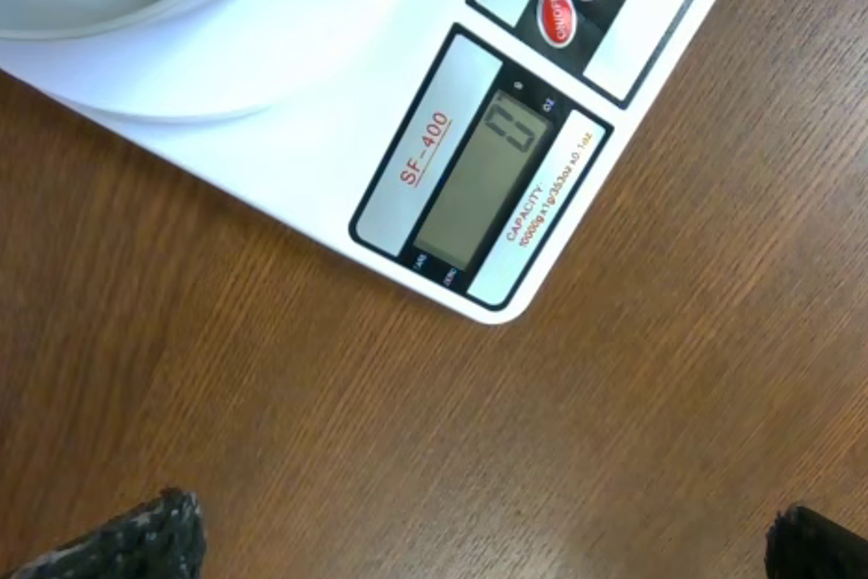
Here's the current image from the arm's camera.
> How close are the fingertips to the display, distance-wise?
121 mm in a straight line.
